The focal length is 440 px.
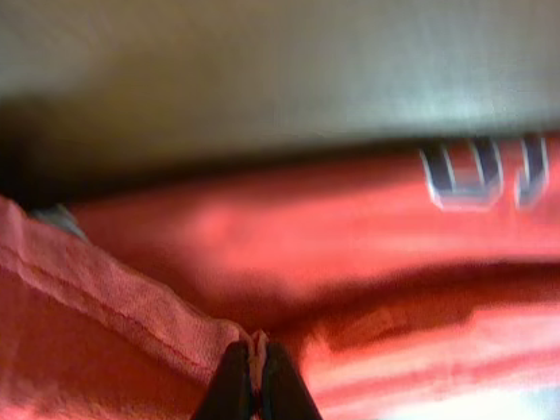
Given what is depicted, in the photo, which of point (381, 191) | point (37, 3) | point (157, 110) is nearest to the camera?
point (37, 3)

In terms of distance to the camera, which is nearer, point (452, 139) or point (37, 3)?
point (37, 3)

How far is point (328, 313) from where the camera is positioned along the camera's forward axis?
194 mm

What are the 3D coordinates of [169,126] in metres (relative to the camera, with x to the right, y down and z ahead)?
(-0.037, -0.028, 0.146)

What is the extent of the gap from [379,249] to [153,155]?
0.317 ft

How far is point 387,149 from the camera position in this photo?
16.6 centimetres

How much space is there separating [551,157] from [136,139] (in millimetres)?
158

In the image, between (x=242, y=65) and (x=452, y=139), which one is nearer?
(x=242, y=65)

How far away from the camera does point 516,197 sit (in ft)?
0.592

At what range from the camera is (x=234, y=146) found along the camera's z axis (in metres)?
0.155

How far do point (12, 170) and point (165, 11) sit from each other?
77 millimetres

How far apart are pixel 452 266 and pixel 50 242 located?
0.162 meters

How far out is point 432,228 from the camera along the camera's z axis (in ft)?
0.588

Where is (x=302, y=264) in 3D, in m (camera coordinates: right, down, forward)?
(0.009, 0.022, 0.178)

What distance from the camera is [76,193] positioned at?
0.156m

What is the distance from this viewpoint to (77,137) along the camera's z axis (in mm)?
143

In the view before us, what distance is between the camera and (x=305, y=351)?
19.3 cm

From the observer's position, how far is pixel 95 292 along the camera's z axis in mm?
153

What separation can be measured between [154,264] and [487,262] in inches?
5.61

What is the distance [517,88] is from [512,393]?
23.7 cm

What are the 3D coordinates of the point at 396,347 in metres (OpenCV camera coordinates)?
(0.051, 0.061, 0.196)

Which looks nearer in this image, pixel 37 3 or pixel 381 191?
pixel 37 3

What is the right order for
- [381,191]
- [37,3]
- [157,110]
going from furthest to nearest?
[381,191]
[157,110]
[37,3]
